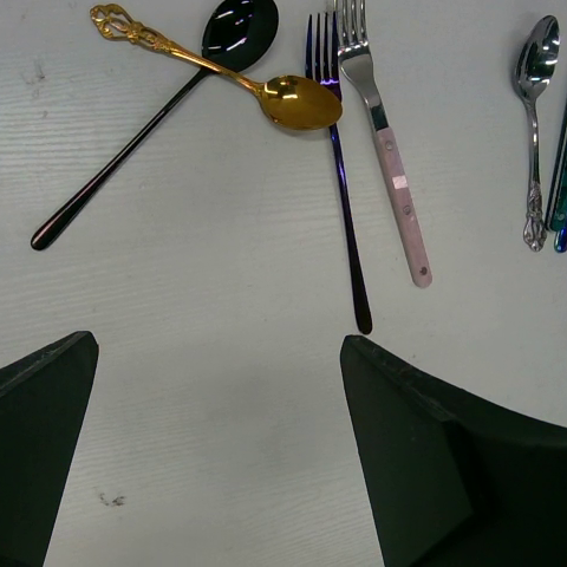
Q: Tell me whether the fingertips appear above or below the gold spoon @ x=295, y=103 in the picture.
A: Below.
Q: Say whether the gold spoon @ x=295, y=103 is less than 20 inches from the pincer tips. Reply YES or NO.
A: YES.
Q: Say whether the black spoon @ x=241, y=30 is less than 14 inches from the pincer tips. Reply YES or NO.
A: YES.
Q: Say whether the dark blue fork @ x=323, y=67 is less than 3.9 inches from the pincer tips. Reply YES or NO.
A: NO.
